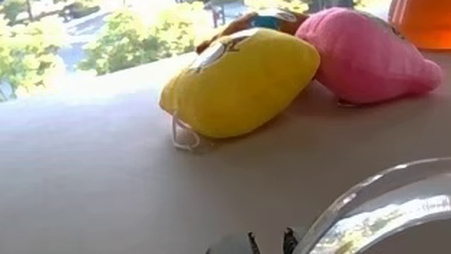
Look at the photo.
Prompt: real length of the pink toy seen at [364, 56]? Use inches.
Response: 4

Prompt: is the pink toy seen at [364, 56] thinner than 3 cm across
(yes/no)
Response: No.

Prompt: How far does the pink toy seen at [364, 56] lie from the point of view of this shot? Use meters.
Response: 0.40

